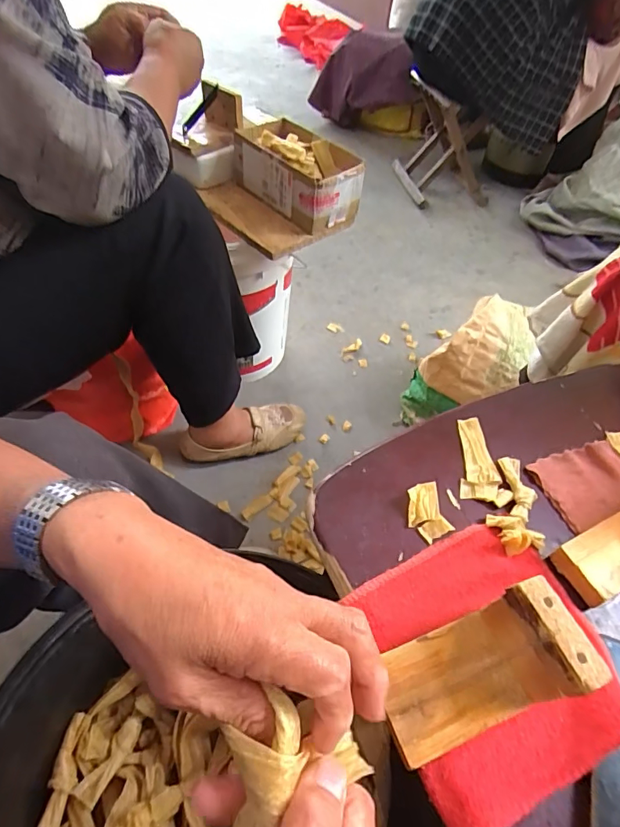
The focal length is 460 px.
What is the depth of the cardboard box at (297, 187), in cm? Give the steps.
Endpoints: (234, 141), (359, 205)
Actual size ≈ 23.1 cm
Apparent size = √((359 − 234)² + (205 − 141)²) = 140 px
Distance = focal length × actual size ÷ apparent size = 460 × 23.1 ÷ 140 = 75.9 cm
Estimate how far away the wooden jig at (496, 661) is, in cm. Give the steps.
Endpoints: (386, 718), (584, 631)
Actual size ≈ 12.6 cm
Apparent size = √((584 − 386)² + (718 − 631)²) = 216 px
Distance = focal length × actual size ÷ apparent size = 460 × 12.6 ÷ 216 = 26.8 cm
